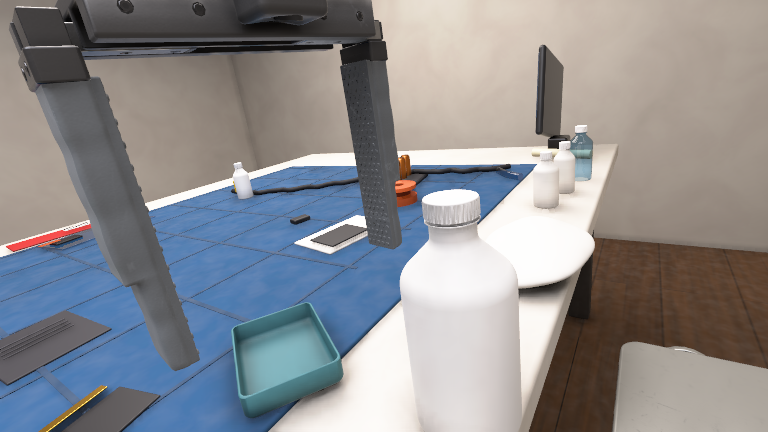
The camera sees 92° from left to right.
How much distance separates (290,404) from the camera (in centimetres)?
40.2

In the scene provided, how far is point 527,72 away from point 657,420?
7.163 ft

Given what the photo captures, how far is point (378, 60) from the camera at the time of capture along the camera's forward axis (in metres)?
0.220

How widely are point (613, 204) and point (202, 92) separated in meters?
3.445

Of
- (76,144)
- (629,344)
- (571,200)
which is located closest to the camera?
(76,144)

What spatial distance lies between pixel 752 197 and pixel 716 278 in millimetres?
498

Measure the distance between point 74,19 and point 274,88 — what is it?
3643 mm

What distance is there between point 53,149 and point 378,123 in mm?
3326

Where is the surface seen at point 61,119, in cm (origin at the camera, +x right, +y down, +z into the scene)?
(-10.6, -3.2, 12.3)

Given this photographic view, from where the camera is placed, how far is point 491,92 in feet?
7.969

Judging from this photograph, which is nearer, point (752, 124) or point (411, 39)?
point (752, 124)

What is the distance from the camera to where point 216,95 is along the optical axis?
3565 millimetres

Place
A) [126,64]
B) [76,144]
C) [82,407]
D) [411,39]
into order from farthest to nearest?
[126,64] → [411,39] → [82,407] → [76,144]

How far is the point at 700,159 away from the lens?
1.964m

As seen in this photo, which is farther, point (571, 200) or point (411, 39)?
point (411, 39)

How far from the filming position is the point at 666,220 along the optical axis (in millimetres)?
2136

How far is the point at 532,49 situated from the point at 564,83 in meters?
0.276

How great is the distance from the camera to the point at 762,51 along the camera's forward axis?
1.715 m

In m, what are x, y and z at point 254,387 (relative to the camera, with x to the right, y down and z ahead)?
(-0.148, 0.196, 0.428)

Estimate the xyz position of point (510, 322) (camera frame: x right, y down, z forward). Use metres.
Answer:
(0.100, 0.084, 0.296)

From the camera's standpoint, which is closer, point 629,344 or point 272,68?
point 629,344

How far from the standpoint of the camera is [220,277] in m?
0.738

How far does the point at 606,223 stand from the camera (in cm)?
231.3
